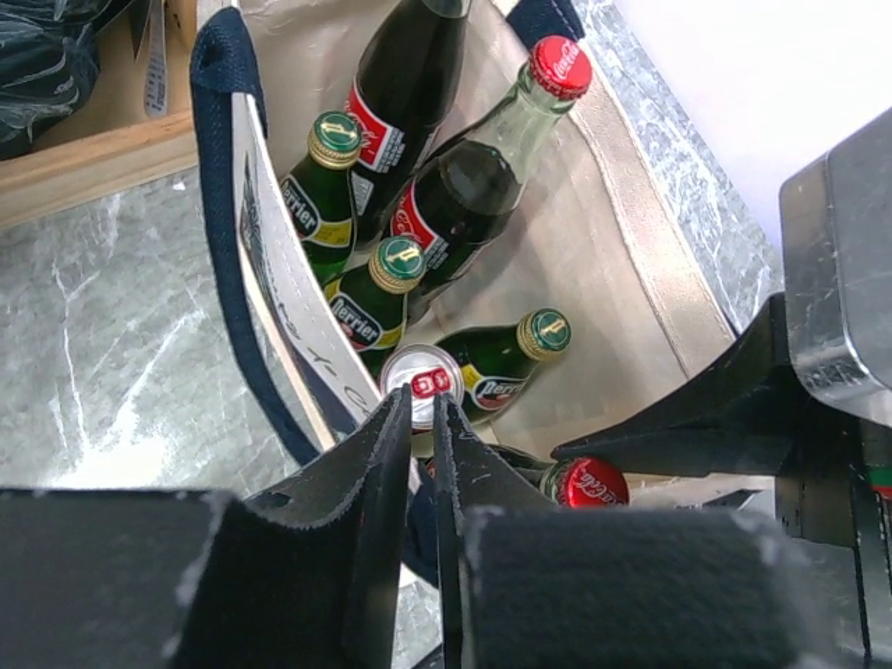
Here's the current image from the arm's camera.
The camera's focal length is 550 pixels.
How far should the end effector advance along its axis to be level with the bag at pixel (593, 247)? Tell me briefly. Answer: Around 6.0in forward.
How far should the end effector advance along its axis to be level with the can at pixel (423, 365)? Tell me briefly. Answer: Around 4.4in forward.
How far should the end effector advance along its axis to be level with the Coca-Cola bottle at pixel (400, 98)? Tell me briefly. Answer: Around 8.6in forward.
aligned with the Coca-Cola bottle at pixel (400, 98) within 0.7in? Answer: no
